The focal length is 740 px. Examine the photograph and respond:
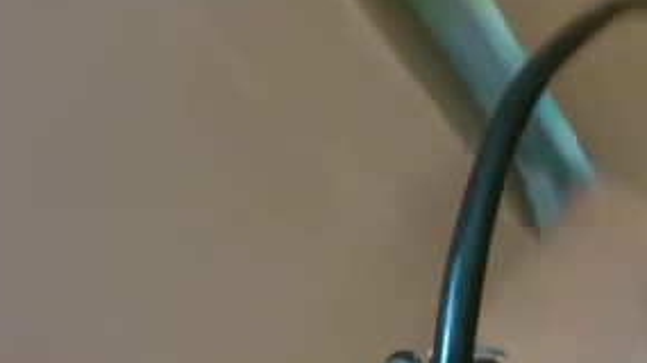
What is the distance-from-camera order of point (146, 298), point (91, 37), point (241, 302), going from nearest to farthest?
1. point (91, 37)
2. point (146, 298)
3. point (241, 302)

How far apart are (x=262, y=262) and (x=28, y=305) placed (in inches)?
4.77

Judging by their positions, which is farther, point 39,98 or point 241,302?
point 241,302

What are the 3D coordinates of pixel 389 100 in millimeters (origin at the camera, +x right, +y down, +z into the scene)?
(41, -49, 449)

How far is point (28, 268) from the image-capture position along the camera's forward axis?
391 millimetres

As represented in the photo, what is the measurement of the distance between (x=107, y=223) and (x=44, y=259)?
0.107 feet

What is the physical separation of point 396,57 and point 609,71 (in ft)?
0.42

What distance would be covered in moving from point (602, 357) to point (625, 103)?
0.17m

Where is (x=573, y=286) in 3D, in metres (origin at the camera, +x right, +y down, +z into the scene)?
(0.178, 0.076, 0.511)

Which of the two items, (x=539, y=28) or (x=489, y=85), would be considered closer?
(x=539, y=28)

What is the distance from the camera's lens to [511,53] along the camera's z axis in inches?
19.01

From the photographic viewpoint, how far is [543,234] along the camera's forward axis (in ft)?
1.82

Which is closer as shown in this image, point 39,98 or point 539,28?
point 39,98

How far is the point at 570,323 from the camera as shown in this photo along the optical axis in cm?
49.6

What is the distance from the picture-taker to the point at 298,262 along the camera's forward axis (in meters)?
0.47

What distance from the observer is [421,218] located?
49.7 centimetres

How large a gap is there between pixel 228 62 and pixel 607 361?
30.2cm

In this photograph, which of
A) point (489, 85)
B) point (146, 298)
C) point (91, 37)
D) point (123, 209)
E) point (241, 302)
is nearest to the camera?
point (91, 37)

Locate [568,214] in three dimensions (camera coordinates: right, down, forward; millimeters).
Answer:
(189, 26, 549)

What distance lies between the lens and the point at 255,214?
43.7 cm

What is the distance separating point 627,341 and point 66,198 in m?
0.34

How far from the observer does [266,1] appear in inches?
15.34

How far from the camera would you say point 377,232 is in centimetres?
48.5
